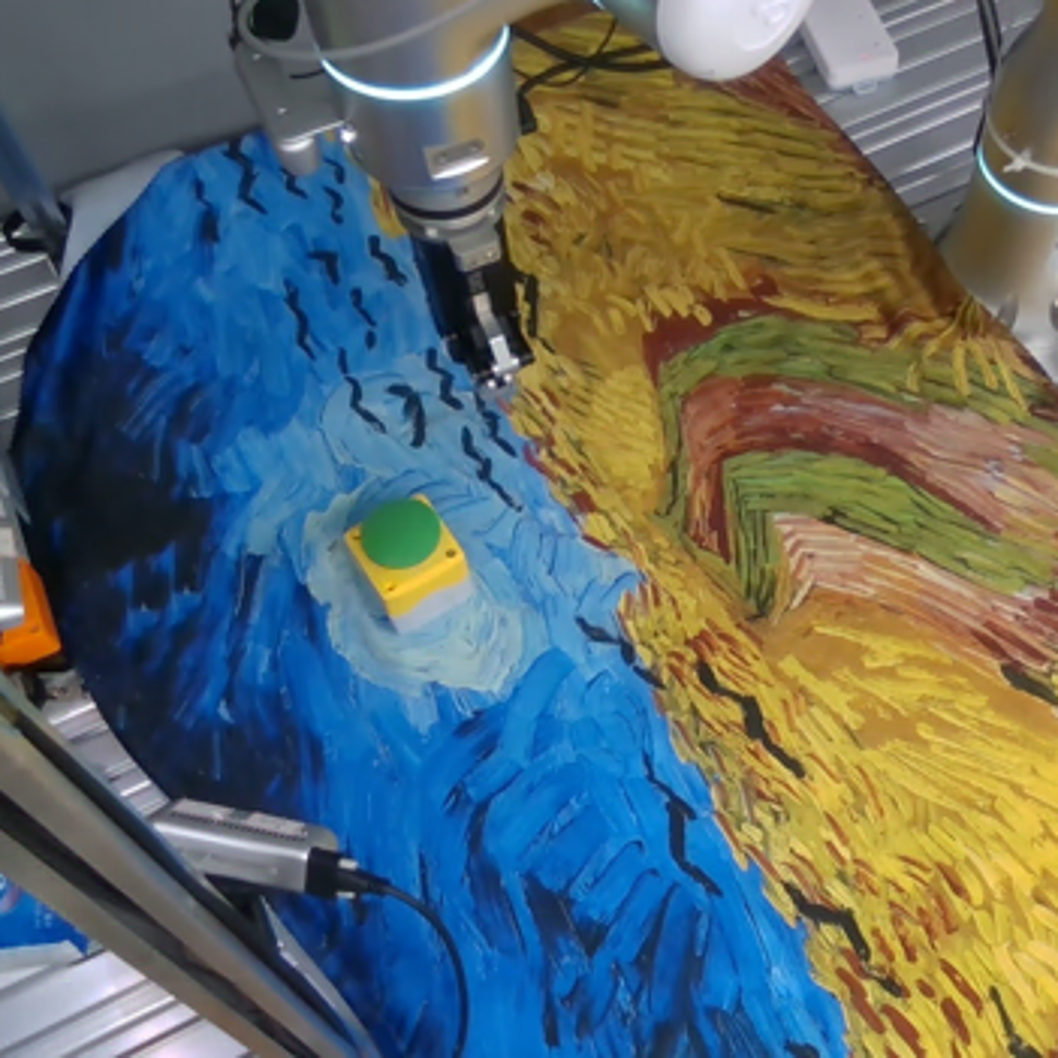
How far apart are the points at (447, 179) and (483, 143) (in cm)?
2.9
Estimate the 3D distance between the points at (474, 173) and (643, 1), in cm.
15.8
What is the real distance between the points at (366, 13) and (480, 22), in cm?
6.0
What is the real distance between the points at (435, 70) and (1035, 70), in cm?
50.1
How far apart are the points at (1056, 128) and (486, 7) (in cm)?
50.2
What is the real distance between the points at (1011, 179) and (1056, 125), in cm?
7.4
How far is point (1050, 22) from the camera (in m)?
0.980
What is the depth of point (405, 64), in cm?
69.0
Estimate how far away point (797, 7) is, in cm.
68.2
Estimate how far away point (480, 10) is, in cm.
69.2
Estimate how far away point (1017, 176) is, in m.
1.091
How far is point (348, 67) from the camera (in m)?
0.700
